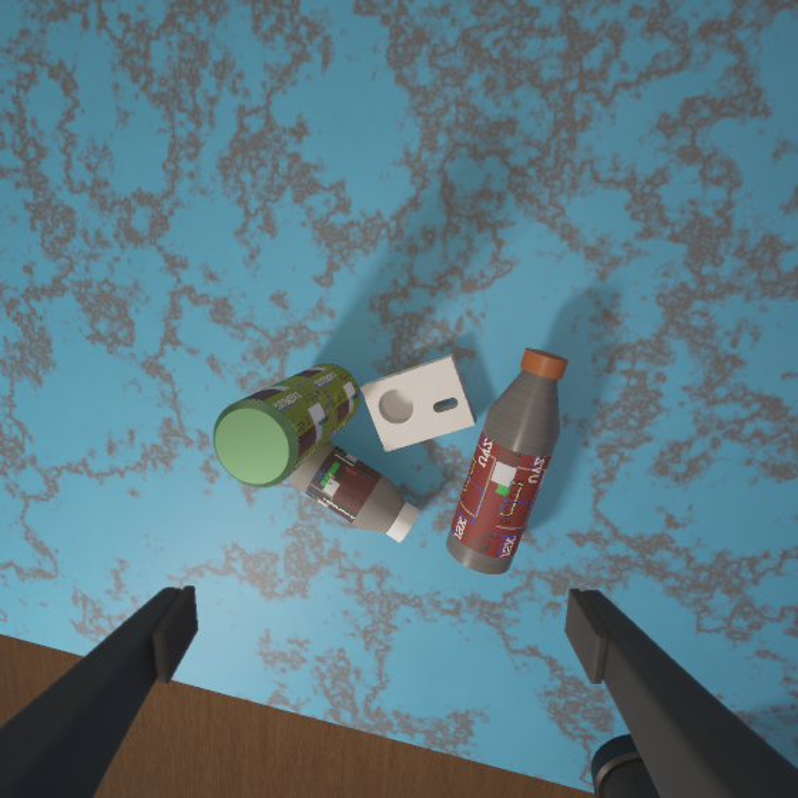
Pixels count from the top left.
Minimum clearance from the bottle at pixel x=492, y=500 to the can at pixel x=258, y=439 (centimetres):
10
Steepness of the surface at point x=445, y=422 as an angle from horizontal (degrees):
0
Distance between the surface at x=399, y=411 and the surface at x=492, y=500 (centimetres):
10
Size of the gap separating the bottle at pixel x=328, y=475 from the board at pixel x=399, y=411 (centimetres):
2
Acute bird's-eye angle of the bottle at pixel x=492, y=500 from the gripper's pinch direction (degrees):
77
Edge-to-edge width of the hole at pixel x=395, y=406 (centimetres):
3
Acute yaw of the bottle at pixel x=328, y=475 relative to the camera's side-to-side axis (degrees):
30
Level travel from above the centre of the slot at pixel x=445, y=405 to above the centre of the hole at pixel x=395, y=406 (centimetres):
4
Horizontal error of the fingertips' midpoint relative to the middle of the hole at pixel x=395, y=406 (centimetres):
6
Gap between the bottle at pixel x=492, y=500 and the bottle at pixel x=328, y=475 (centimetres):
3
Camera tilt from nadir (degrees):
18
